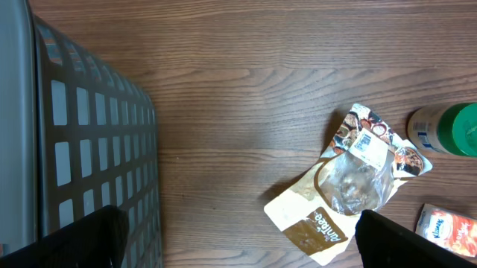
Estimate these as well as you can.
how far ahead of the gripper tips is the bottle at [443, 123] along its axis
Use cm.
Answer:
around 19.9 centimetres
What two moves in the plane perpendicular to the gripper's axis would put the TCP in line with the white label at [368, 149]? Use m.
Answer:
right 0.172 metres; down 0.086 metres
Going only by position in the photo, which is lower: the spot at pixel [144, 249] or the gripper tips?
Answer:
the spot at pixel [144, 249]
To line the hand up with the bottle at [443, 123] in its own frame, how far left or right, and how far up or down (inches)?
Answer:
right 9.8 inches; down 1.7 inches
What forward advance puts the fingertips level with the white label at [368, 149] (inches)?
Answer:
around 8.2 inches
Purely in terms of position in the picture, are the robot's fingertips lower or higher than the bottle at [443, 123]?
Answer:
lower
